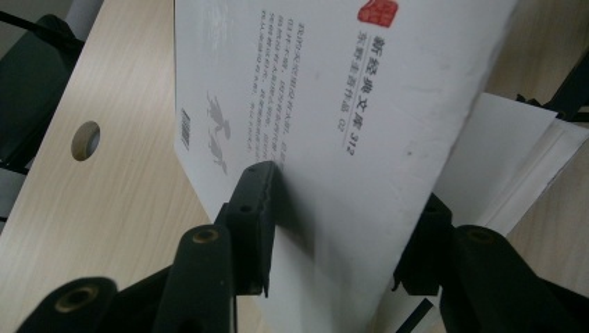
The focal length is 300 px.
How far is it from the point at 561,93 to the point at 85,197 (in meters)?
0.41

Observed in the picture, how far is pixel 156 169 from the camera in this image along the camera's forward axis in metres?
0.30

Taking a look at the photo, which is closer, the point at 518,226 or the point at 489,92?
the point at 518,226

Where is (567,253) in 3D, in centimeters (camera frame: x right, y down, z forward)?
(15.3, 4.9, 16.9)

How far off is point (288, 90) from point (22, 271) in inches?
16.62

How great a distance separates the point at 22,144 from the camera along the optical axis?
0.86 metres

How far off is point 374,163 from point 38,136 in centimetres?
110.9

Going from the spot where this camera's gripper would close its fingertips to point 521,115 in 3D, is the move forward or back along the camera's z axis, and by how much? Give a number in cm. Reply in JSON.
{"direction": "forward", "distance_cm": 2.6}

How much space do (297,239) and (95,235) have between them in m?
0.30

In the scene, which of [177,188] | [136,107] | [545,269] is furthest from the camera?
[136,107]

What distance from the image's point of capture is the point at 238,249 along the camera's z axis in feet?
0.24

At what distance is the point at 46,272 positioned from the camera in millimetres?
326

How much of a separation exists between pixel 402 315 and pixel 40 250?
0.39 meters

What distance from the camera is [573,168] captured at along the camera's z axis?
0.18m

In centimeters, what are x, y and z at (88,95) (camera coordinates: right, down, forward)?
(-25.9, -9.0, 37.5)

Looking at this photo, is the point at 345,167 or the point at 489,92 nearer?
the point at 345,167

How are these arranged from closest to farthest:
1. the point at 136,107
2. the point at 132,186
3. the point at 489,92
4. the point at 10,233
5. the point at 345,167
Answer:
1. the point at 345,167
2. the point at 489,92
3. the point at 132,186
4. the point at 136,107
5. the point at 10,233

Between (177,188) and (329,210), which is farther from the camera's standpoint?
(177,188)

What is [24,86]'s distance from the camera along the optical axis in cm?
91.8

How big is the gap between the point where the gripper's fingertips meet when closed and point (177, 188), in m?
0.21

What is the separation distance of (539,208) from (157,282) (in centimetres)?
20.9

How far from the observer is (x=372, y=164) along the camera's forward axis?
70mm

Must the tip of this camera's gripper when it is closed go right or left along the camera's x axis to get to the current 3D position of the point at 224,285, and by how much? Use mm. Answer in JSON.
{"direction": "left", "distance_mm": 22}

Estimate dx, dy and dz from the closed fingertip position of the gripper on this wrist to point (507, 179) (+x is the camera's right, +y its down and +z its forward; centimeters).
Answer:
(9.2, -0.1, 2.9)

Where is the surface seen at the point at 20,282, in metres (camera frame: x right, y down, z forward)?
(-0.311, 0.131, 0.339)

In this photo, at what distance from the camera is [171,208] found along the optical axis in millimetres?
280

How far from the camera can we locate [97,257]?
0.30 m
